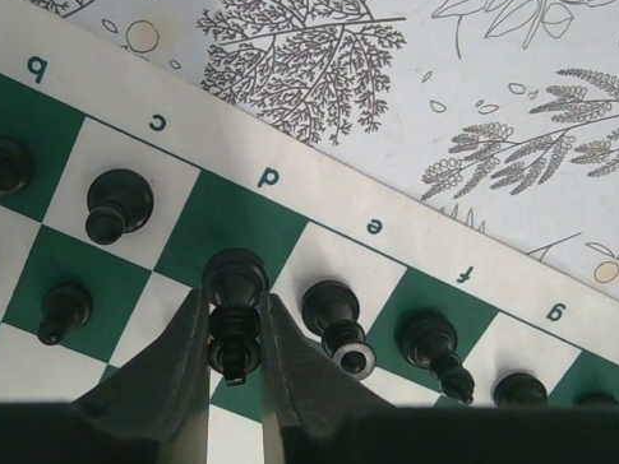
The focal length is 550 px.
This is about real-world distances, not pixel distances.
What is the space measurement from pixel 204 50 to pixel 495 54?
0.285ft

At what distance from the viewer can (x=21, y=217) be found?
0.159 m

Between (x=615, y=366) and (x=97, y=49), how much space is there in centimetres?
20.7

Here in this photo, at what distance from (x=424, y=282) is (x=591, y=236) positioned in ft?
0.192

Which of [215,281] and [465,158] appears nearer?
[215,281]

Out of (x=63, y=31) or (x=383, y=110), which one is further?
(x=383, y=110)

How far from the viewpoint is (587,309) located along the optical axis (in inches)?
7.95

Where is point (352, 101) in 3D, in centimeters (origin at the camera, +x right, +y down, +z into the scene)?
(1.2, -3.9, 16.8)

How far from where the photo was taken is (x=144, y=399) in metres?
0.074

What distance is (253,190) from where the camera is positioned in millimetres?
169

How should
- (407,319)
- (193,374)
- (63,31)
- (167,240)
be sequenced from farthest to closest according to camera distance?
(407,319), (167,240), (63,31), (193,374)

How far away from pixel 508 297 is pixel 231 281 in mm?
98

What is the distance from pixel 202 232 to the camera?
6.71 inches

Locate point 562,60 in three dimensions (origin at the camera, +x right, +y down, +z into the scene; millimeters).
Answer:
(76, -52, 175)

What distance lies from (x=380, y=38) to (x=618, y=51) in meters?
0.074

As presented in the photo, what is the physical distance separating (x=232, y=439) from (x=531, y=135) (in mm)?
143

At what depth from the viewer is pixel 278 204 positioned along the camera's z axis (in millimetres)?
172

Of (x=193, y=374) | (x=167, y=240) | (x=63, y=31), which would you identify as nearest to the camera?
(x=193, y=374)

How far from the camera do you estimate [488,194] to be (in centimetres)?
18.4

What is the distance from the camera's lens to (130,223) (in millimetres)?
154

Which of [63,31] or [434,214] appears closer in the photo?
[63,31]

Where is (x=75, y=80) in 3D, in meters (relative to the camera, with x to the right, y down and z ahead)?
(-0.067, -0.044, 0.151)

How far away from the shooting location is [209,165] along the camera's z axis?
16.5cm
